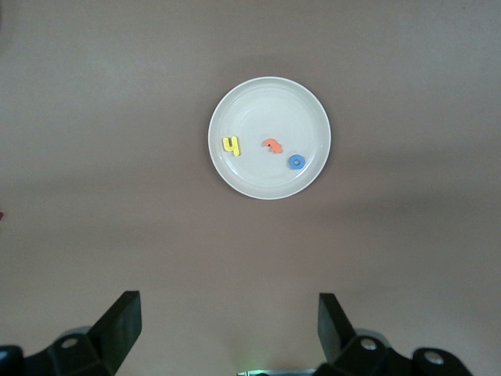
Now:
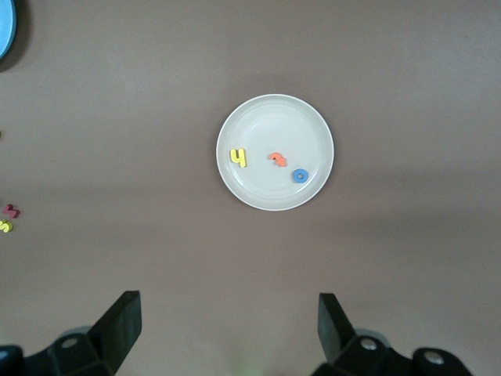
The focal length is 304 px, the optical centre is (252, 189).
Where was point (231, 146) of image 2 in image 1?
[223, 134]
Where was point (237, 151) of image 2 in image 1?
[230, 139]
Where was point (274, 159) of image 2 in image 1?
[269, 146]
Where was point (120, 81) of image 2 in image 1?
[101, 69]
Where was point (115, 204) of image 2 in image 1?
[105, 201]
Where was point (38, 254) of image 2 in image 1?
[27, 256]
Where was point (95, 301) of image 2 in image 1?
[91, 301]
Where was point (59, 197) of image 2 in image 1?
[44, 196]
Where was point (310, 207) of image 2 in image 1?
[308, 193]
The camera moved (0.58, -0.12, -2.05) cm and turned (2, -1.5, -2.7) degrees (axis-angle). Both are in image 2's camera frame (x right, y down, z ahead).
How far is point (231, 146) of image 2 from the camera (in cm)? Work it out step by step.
Same point in image 1: (223, 134)
Lens distortion: small
With the camera's turn undone = (223, 134) rotated by (-2, 1.5, 2.7) degrees = (234, 144)
Disparity in x = 234 - 231 = 3 px, too small to triangulate
Depth ~ 53.1 cm
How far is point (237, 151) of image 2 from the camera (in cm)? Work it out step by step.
Same point in image 1: (230, 139)
Lens distortion: small
With the camera's turn undone = (230, 139) rotated by (-2, 1.5, 2.7) degrees = (240, 149)
Disparity in x = 240 - 237 = 3 px, too small to triangulate
Depth ~ 53.4 cm
